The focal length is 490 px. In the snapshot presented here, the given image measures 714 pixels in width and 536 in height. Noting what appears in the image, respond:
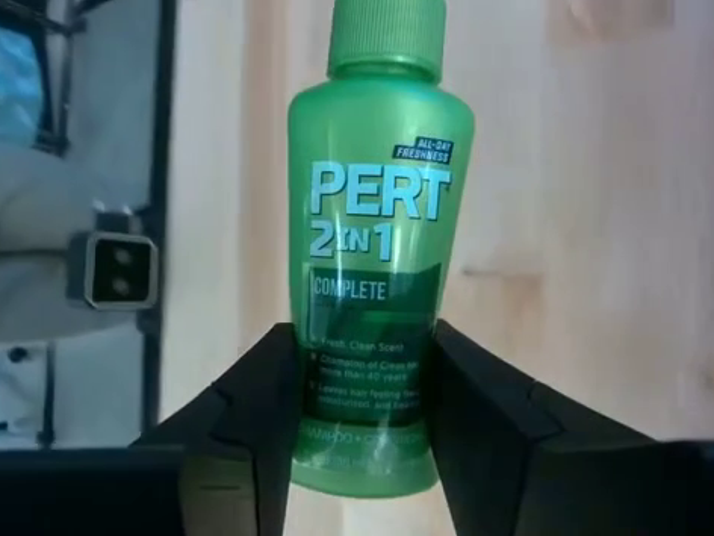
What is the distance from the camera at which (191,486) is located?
38 mm

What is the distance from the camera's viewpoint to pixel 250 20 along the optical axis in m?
0.290

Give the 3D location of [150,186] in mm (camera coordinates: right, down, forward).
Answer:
(-141, -55, 324)

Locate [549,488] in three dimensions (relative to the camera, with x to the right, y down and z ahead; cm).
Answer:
(2.4, 2.7, 6.3)

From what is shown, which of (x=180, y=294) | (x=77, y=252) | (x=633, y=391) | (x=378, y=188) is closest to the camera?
(x=378, y=188)

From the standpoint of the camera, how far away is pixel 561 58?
0.204 meters

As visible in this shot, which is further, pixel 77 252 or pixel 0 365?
pixel 0 365

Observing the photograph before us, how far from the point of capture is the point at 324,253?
0.302 feet

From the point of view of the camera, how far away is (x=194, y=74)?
312 mm

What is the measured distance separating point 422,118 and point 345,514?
0.697 ft

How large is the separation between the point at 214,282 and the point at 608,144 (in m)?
0.215

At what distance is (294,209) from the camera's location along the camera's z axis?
97 mm

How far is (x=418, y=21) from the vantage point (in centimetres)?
8.9

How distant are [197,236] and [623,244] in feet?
0.750

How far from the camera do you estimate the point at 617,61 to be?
0.194 m

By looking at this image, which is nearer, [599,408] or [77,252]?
[599,408]

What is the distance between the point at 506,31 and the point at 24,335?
84.8 cm

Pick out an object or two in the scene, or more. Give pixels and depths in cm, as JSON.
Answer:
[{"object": "green bottle", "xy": [371, 238], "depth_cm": 8.9}]
